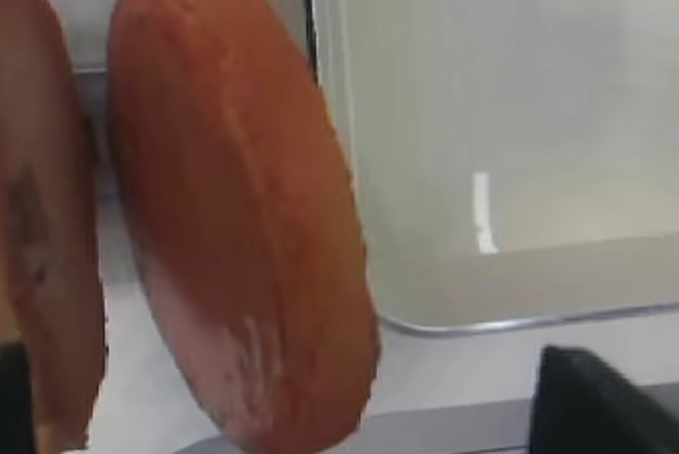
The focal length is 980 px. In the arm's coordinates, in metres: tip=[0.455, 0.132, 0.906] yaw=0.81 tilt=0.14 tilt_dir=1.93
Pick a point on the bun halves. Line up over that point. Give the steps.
Bun halves: pixel (236, 214)
Where the gripper would land: (267, 279)
Error right in the picture ≈ -0.005 m
Error up in the picture ≈ 0.008 m
Picture right, in the arm's axes = (cos(yaw), sin(yaw)) = (cos(0.81), sin(0.81)) = (0.689, 0.724)
Picture up, in the arm's axes = (-sin(yaw), cos(yaw)) = (-0.724, 0.689)
Move = error right × picture right + error up × picture up = -0.005 × (0.689, 0.724) + 0.008 × (-0.724, 0.689) = (-0.009, 0.002) m
New position = tip + move = (0.455, 0.132) + (-0.009, 0.002) = (0.446, 0.134) m
Length of the move = √((-0.009)² + 0.002²) = 0.009 m
Lined up to begin with (within 0.02 m)? 0.009 < 0.02, so yes
